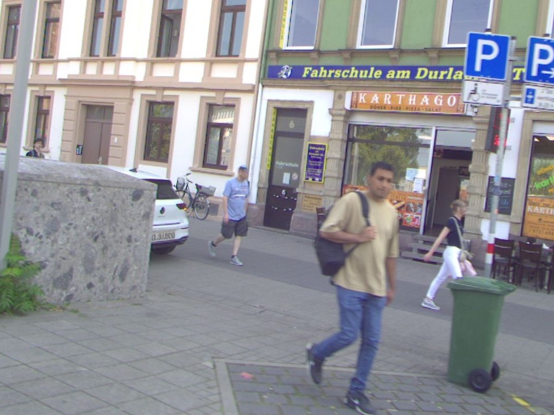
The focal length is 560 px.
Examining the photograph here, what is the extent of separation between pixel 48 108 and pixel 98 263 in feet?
63.5

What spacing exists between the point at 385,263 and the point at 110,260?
10.8 feet

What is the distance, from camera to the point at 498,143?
1147cm

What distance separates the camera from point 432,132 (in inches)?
639

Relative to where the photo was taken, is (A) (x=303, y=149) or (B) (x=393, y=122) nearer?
(B) (x=393, y=122)

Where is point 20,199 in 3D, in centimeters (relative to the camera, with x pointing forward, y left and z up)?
(529, 232, 7)

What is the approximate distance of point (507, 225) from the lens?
12.0 m

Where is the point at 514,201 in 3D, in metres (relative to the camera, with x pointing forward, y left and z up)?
(12.00, -5.27, 0.12)

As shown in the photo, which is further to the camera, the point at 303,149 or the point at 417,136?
the point at 417,136

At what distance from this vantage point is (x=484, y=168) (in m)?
12.3

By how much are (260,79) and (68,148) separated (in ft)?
27.8

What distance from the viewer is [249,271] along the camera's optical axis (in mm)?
9441

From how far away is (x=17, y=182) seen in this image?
5245 mm

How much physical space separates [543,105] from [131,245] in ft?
15.0

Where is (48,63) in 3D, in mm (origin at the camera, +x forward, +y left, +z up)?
(21600, 8485, 5203)

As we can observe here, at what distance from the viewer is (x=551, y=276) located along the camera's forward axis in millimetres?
10194

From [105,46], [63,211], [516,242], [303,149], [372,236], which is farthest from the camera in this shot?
[105,46]

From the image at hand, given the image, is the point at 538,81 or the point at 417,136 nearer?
the point at 538,81

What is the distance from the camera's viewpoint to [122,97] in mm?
19056

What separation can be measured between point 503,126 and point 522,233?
7.92ft

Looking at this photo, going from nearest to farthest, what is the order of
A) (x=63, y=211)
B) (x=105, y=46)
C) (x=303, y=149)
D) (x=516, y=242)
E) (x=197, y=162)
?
(x=63, y=211) < (x=516, y=242) < (x=303, y=149) < (x=197, y=162) < (x=105, y=46)

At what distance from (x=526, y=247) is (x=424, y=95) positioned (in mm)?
4561

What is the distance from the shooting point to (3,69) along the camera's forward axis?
2343cm
